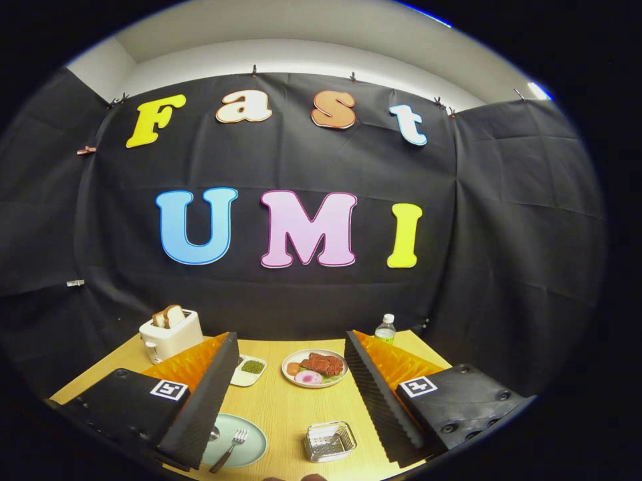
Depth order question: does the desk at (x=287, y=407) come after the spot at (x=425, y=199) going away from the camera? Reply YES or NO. NO
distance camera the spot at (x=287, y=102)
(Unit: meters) Maybe 0.752 m.
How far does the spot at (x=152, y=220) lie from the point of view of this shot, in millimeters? It's about 663 mm away.
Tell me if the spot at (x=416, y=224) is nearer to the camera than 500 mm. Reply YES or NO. NO
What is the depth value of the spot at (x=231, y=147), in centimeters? Looks like 71.5 cm.
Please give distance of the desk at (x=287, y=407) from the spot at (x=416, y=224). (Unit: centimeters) I get 91.4 cm.
